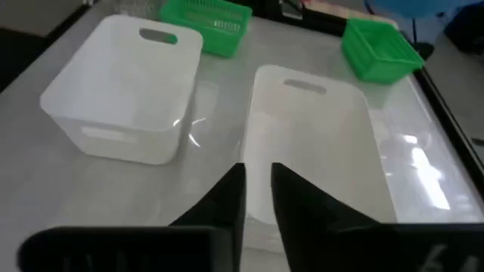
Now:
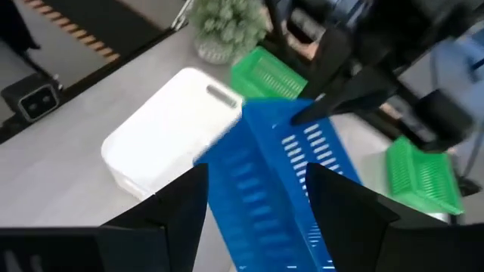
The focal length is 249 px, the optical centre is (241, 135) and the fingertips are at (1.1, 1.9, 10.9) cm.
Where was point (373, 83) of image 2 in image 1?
out of view
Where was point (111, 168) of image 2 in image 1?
[62, 119]
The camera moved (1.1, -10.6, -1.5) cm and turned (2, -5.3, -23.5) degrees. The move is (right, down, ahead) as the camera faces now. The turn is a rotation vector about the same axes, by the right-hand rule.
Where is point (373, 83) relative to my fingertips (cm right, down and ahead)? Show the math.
Same point in image 1: out of view, so can't triangulate
Depth by eye ≈ 18.6 cm
Right of the camera = (x − centre x) × depth / focal length = (373 − 241) × 18.6 / 249 = 9.9 cm
Down from the camera = (y − centre y) × depth / focal length = (83 − 135) × 18.6 / 249 = -3.9 cm
From the fingertips = (right, down, depth) − fingertips = (9.9, -3.9, 18.6) − (1.1, 1.9, 10.9) = (8.8, -5.8, 7.7) cm
Would closing now pinch that exact spot? no
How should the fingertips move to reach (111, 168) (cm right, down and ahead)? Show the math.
Same point in image 1: (62, 119)
Lens distortion: small
Corrected for the turn = (62, 119) rotated by (-2, 5.3, 23.5) degrees = (113, 67)
Shift in y = 67 − 168 = -101 px
Pixels from centre = 67 − 135 = -68 px
Depth = (focal length × move down − pixels from centre × move ahead) / shift = (249 × (-10.6) − (-68) × (-1.5)) / (-101) = (-2639.4 − 102) / (-101) = -2741.4 / (-101) = 27.1 cm
Right of the camera ≈ -14.3 cm
Down from the camera ≈ 3.6 cm
From the fingertips = (right, down, depth) − fingertips = (-14.3, 3.6, 27.1) − (1.1, 1.9, 10.9) = (-15.4, 1.7, 16.2) cm
Would closing now pinch that exact spot? no
